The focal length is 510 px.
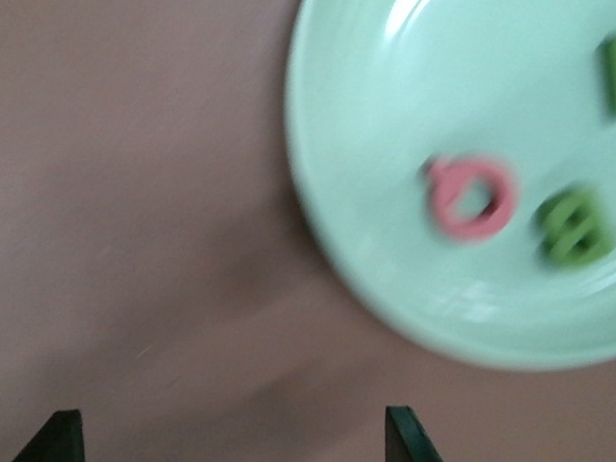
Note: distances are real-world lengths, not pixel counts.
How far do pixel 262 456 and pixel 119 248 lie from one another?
0.111m

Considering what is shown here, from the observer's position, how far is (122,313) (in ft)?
0.672

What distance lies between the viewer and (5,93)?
182 millimetres

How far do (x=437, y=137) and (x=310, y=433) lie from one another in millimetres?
137

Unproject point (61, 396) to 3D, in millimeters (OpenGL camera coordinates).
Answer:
(-105, -71, -210)

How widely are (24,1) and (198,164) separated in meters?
0.085

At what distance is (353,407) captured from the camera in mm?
226

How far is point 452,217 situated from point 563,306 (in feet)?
0.200

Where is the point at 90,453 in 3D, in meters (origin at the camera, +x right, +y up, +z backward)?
(-0.095, -0.098, -0.217)

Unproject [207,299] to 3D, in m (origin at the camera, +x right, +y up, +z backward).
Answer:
(-0.041, -0.028, -0.208)

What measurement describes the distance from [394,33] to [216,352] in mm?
144

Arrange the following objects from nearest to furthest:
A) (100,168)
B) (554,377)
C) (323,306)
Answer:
(100,168), (323,306), (554,377)

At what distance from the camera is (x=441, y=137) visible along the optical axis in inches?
7.93

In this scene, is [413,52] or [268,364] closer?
[413,52]

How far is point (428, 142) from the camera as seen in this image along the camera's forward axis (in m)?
0.201

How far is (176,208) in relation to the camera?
0.198m

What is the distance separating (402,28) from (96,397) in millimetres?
193

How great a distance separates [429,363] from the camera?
0.739ft

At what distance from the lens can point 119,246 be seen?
0.653 ft

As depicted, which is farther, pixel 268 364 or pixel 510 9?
pixel 268 364

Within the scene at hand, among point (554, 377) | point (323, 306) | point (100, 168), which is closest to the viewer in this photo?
point (100, 168)

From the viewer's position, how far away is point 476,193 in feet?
0.675

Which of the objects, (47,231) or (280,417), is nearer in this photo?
(47,231)
